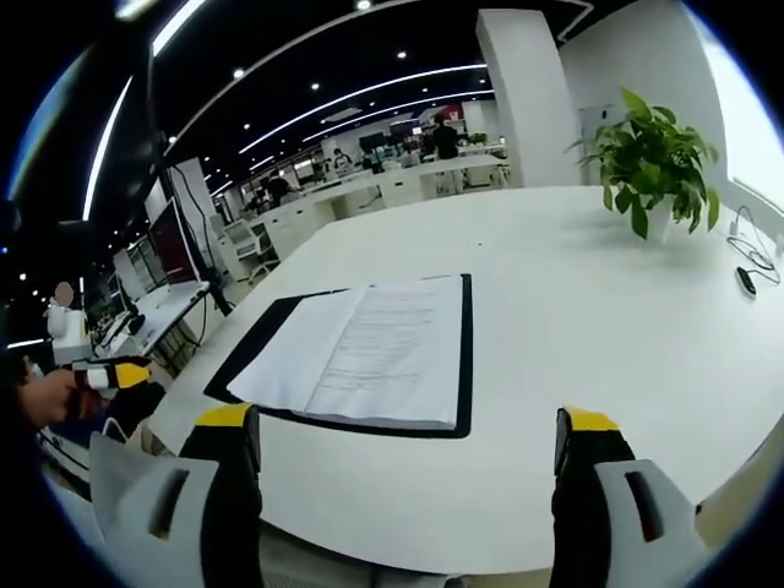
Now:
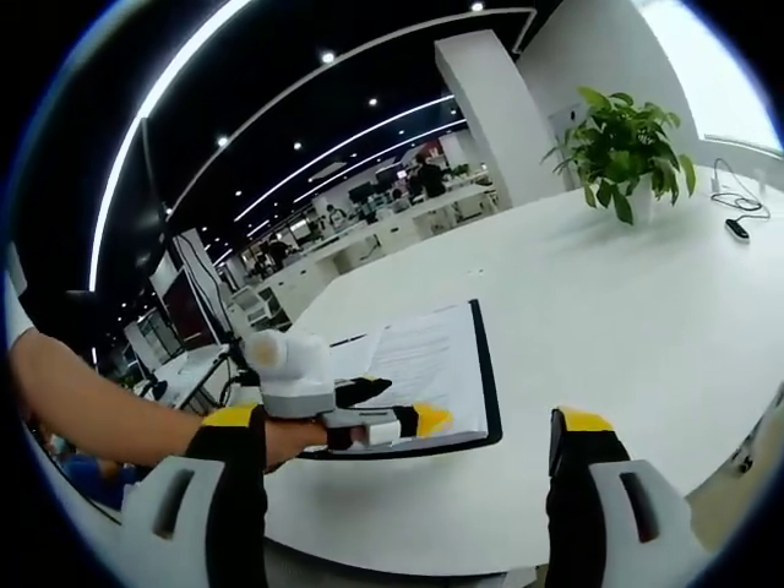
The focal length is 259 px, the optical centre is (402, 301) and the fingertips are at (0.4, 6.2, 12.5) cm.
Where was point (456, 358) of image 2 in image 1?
[437, 334]
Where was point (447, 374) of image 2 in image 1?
[425, 350]
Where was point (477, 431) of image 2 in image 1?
[444, 422]
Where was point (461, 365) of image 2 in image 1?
[440, 343]
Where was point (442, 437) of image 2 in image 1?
[407, 422]
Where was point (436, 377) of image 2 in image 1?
[413, 352]
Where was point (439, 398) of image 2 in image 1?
[410, 377]
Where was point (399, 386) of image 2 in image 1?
[373, 354]
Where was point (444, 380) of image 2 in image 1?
[420, 357]
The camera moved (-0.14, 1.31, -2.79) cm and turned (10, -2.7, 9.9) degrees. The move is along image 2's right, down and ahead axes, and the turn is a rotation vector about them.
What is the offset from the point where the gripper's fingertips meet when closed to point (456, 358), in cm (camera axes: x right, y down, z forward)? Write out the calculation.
In image 1: (437, 334)
Lens distortion: too large to triangulate
Depth ≈ 36.3 cm
Right of the camera ≈ 7.8 cm
Down from the camera ≈ 8.3 cm
Offset = (right, down, depth) - fingertips = (7.8, 8.3, 36.3) - (0.4, 6.2, 12.5) = (7.4, 2.1, 23.8) cm
Between the fingers? no
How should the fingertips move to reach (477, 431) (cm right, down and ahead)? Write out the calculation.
In image 1: (444, 422)
Lens distortion: too large to triangulate
Depth ≈ 23.9 cm
Right of the camera ≈ 7.8 cm
Down from the camera ≈ 13.7 cm
Offset = (right, down, depth) - fingertips = (7.8, 13.7, 23.9) - (0.4, 6.2, 12.5) = (7.4, 7.5, 11.4) cm
Between the fingers? no
